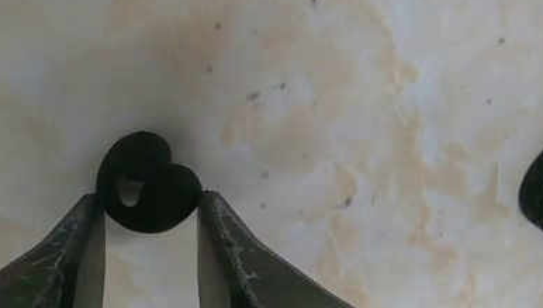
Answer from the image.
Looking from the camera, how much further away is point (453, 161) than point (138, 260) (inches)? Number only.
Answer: 1.5
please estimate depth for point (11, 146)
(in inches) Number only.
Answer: 5.1
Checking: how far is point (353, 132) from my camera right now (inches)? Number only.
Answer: 6.9
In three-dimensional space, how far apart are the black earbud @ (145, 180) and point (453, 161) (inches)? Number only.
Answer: 4.0
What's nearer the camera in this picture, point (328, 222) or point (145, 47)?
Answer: point (145, 47)
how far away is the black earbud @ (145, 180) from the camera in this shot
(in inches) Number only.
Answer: 5.7
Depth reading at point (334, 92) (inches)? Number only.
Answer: 6.5
